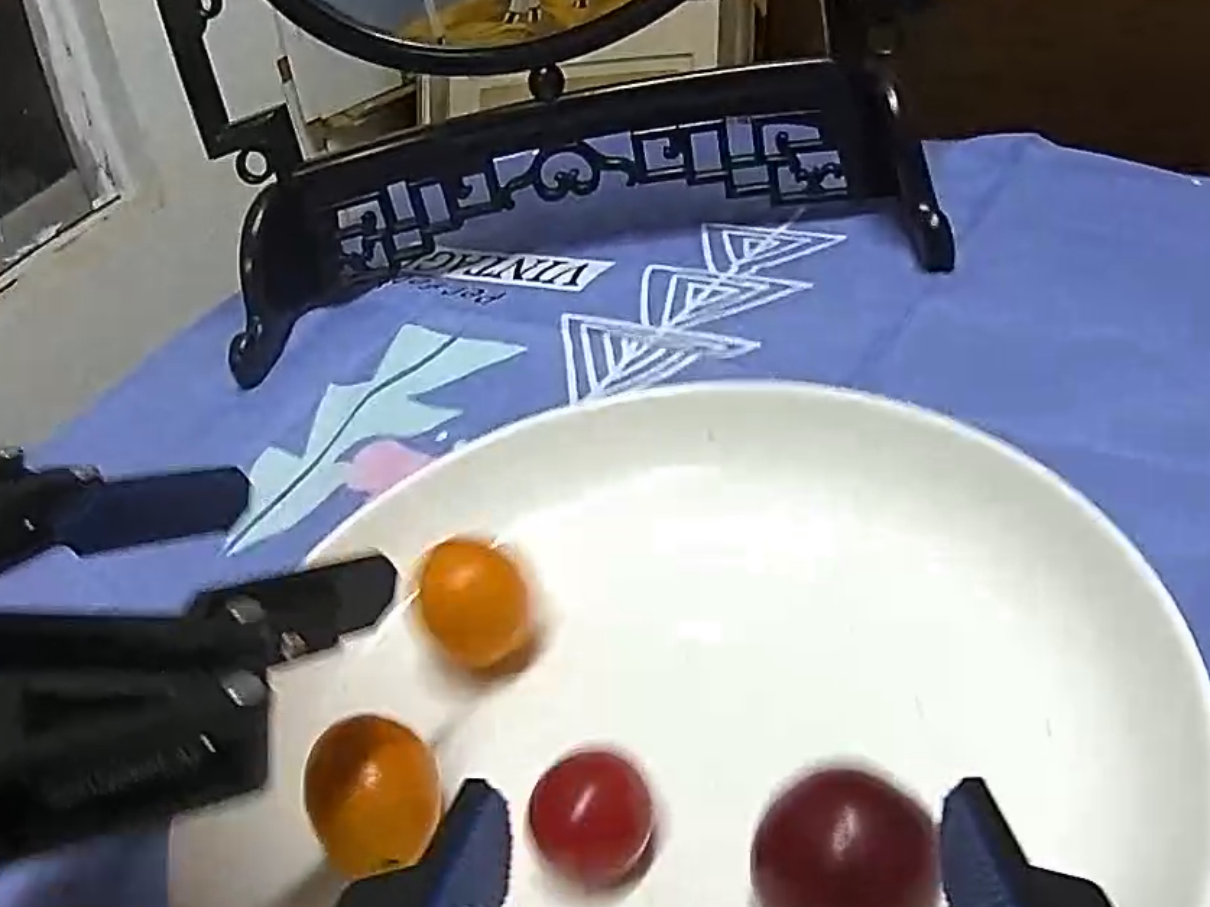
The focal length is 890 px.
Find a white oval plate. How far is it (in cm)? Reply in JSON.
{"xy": [775, 580], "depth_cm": 26.0}
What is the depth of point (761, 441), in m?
0.28
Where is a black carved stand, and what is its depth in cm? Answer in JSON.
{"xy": [791, 136], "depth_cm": 43.9}
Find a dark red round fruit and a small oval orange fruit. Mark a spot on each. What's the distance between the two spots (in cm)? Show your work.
Dark red round fruit: pixel (590, 809), depth ≈ 18.3 cm
Small oval orange fruit: pixel (470, 586), depth ≈ 22.5 cm
Offset in the image plane ≈ 6.0 cm
Depth offset = 22.5 - 18.3 = 4.2 cm
Straight-line distance = √(offset in the image plane² + depth offset²) = √(6.0² + 4.2²) = 7.3 cm
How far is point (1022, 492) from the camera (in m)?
0.24
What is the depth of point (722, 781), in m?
0.21
